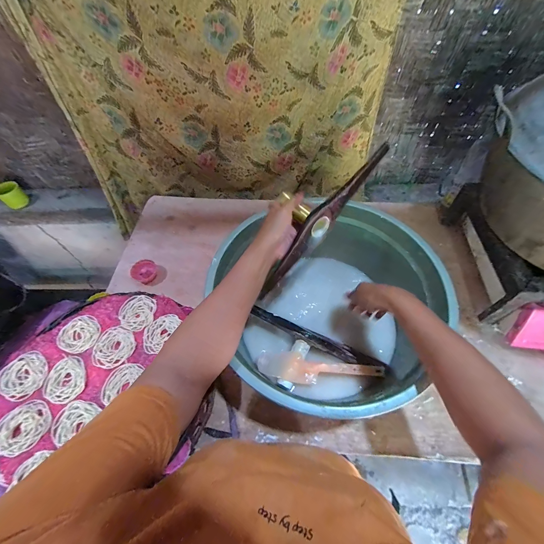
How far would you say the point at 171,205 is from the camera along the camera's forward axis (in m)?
0.82

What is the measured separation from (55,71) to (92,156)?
204mm

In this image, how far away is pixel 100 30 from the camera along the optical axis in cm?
55.4

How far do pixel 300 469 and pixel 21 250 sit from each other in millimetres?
1423

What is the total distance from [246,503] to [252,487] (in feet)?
0.06

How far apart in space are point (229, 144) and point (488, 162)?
0.61 meters

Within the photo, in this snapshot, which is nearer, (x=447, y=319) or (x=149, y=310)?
(x=447, y=319)

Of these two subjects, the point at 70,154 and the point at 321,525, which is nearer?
the point at 321,525

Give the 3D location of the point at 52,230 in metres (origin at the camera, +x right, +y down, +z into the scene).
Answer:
(-0.883, -0.168, 1.082)

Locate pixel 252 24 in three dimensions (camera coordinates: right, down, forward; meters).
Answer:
(-0.040, -0.497, 0.538)

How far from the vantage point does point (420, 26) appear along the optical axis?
62.1 cm

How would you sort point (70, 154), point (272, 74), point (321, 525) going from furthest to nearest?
point (70, 154)
point (272, 74)
point (321, 525)

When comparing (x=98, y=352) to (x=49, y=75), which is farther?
(x=49, y=75)

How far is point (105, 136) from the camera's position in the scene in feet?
2.44

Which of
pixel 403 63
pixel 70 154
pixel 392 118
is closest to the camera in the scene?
pixel 403 63

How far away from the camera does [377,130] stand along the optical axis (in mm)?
838

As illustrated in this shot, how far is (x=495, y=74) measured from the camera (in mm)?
702

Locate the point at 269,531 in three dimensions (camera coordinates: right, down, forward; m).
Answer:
(-0.002, 0.220, 0.228)

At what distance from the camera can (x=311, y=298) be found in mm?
635

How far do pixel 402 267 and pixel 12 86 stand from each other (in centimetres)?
116.4

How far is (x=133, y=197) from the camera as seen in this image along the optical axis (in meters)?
0.91

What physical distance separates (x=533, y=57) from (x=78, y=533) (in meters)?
1.16

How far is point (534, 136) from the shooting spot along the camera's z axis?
0.41 metres
